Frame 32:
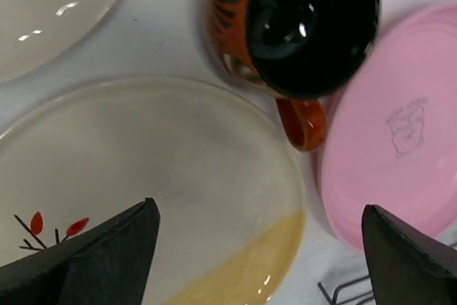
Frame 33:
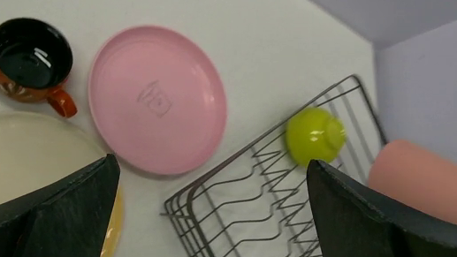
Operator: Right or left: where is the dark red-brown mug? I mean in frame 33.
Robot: left
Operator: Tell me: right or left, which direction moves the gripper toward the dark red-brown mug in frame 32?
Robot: right
